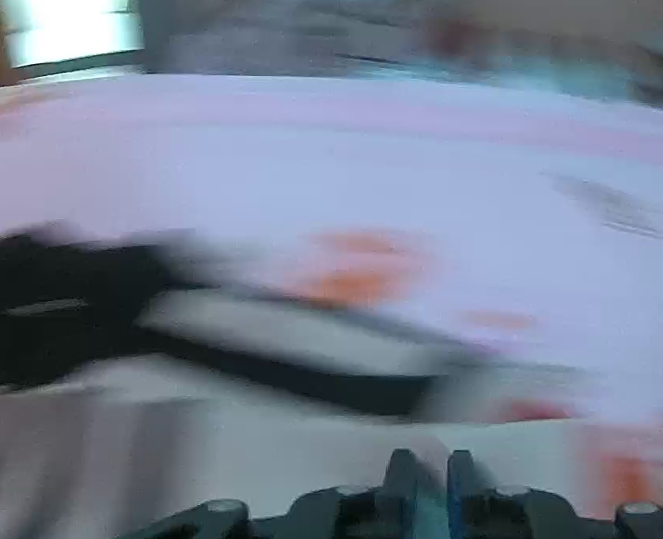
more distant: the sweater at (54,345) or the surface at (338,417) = The sweater at (54,345).
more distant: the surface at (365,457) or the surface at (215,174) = The surface at (215,174).
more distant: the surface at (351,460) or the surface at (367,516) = The surface at (351,460).
